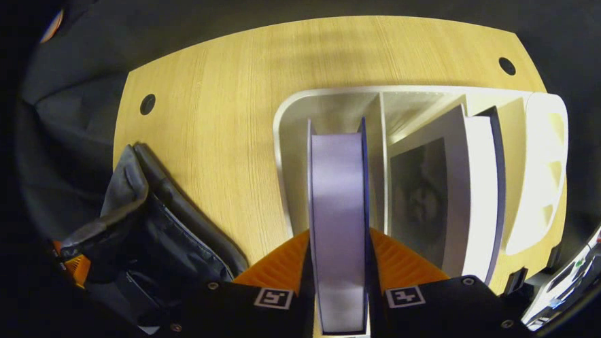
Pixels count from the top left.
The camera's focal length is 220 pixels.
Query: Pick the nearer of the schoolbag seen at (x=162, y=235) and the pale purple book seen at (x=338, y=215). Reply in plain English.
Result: The pale purple book is the nearer one.
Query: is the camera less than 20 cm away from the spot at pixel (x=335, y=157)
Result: Yes.
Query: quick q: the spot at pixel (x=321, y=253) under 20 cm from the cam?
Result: Yes.
